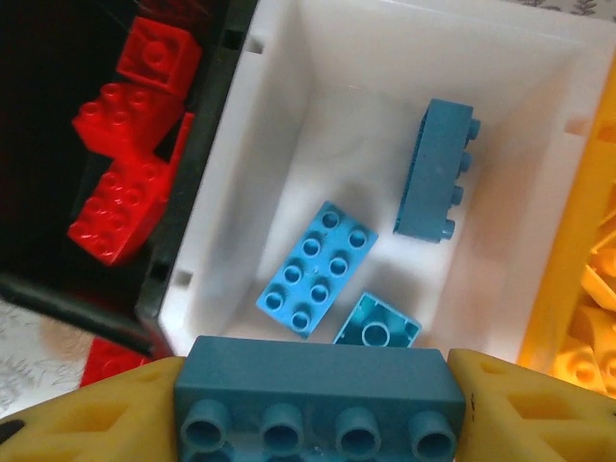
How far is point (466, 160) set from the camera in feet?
0.556

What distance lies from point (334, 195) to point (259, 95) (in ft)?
0.267

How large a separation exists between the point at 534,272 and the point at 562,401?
0.059 m

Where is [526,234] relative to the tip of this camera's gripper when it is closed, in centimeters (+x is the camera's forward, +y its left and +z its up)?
(2.8, -6.9, 3.4)

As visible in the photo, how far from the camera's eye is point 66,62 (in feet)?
0.625

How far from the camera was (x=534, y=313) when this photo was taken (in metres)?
0.119

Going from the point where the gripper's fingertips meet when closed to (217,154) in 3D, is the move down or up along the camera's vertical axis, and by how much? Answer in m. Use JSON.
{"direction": "up", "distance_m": 0.063}

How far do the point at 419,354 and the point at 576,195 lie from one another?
0.076m

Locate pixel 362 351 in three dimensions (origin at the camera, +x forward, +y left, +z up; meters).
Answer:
(0.093, -0.013, -0.030)

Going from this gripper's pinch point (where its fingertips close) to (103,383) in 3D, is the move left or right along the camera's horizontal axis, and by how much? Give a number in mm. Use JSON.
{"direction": "left", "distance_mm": 44}

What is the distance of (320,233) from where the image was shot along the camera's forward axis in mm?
188

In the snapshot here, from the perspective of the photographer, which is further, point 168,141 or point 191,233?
point 168,141

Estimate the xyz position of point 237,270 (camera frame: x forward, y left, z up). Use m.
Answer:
(0.172, 0.034, -0.018)

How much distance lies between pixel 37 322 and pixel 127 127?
0.143 m

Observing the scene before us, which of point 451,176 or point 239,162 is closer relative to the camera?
point 239,162

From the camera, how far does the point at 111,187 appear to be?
19.9 centimetres

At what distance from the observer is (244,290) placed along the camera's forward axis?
19.6cm

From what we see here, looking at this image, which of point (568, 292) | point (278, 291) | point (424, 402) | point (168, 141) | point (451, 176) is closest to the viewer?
point (424, 402)

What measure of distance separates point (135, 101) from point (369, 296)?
0.150m

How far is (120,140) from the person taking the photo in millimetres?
181

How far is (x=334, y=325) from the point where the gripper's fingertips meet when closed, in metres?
0.109

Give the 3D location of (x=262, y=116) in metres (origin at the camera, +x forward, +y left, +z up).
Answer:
(0.143, 0.019, 0.043)

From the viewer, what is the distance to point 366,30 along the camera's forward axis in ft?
0.495

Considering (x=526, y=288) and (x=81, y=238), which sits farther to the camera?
(x=81, y=238)

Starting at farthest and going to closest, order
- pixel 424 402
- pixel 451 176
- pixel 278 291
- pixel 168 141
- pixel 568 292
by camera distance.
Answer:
pixel 168 141 → pixel 278 291 → pixel 451 176 → pixel 568 292 → pixel 424 402

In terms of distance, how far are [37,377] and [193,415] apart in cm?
22.1

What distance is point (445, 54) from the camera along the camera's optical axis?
15.0 centimetres
